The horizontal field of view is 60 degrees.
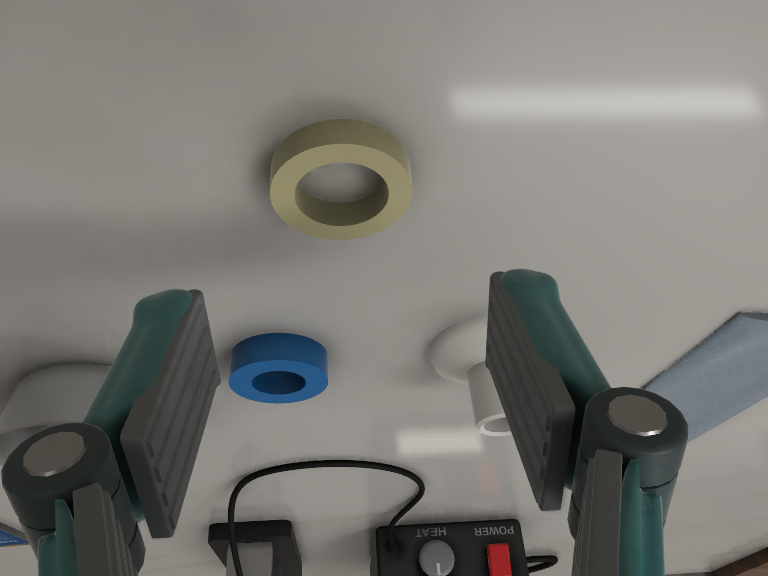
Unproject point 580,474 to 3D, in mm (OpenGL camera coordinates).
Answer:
(31, -29, -104)

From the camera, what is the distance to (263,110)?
166 mm

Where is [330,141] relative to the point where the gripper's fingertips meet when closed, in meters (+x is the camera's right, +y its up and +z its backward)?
(-0.007, 0.051, -0.030)

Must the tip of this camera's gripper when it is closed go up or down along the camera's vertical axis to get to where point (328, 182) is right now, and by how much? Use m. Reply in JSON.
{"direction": "up", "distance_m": 0.045}

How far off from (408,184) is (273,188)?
1.43 inches

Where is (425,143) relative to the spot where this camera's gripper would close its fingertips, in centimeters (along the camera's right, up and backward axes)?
(1.8, 5.4, -4.4)

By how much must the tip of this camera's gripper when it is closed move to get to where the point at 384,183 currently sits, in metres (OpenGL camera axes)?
(0.007, 0.044, -0.054)

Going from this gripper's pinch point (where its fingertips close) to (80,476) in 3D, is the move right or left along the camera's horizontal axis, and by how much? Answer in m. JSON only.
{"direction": "left", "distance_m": 0.036}

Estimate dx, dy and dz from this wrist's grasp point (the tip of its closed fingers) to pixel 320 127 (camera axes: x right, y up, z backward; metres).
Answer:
(-0.010, 0.055, -0.034)

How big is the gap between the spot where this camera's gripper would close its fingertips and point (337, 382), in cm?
16.6

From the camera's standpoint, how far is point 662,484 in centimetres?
9.7

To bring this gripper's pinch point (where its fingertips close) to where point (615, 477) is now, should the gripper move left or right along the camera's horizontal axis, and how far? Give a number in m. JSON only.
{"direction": "right", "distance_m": 0.038}

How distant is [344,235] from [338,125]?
3.8cm

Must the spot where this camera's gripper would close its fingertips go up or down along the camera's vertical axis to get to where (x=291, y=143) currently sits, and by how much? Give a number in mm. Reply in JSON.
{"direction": "up", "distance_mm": 52}

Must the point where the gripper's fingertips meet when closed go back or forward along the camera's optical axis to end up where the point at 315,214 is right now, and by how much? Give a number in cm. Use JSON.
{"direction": "forward", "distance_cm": 5.5}

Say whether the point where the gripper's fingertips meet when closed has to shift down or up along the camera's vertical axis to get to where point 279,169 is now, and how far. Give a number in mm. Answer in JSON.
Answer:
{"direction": "up", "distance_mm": 45}

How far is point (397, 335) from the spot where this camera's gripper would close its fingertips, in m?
0.13

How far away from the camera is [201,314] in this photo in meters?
0.14

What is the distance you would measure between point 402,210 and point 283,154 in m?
0.04

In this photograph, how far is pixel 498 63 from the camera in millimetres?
159
